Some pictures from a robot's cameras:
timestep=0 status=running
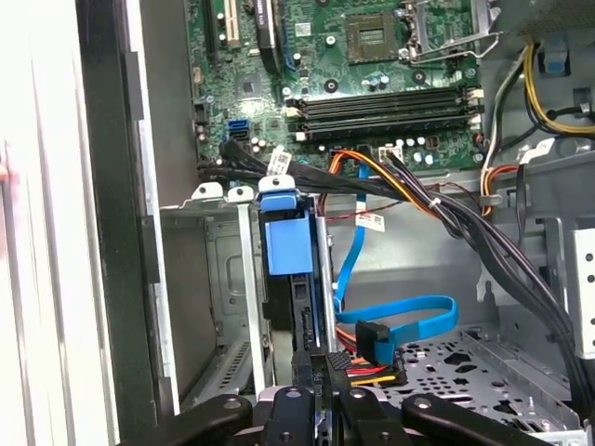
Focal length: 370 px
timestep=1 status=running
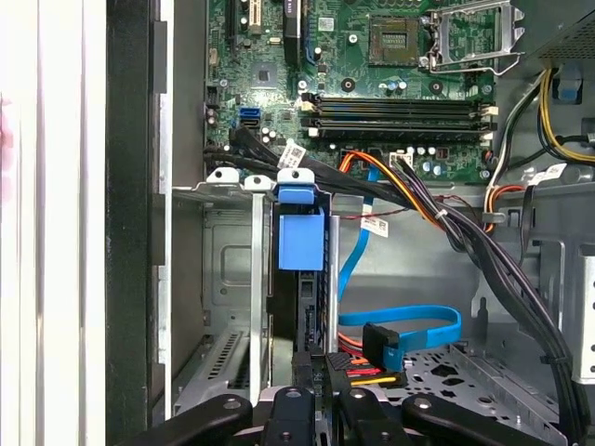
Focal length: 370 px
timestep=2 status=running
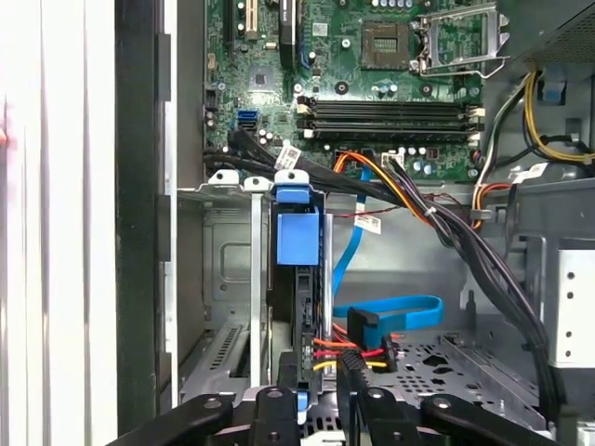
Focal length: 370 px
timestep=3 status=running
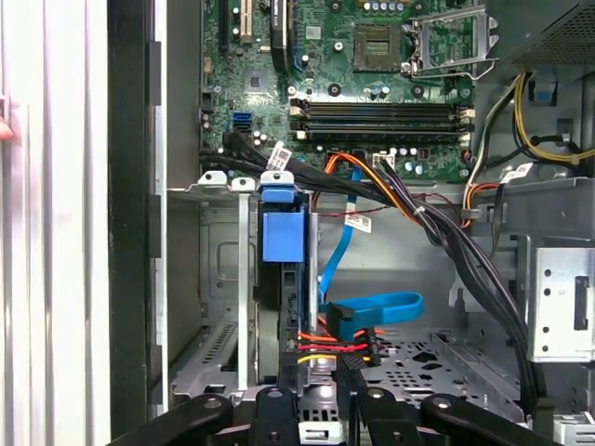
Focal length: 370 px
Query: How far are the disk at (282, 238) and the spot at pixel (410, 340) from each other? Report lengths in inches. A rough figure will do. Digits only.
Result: 9
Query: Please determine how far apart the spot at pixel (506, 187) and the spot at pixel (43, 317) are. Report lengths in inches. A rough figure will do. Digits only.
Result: 17
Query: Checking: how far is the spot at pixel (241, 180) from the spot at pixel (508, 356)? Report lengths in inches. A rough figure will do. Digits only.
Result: 9
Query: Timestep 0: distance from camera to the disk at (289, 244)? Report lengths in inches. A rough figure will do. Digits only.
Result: 7
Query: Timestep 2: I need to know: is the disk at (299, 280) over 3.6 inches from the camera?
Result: yes
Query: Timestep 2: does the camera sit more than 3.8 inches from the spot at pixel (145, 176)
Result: yes
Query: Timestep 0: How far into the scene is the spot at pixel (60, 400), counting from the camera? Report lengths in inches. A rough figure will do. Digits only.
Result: 14
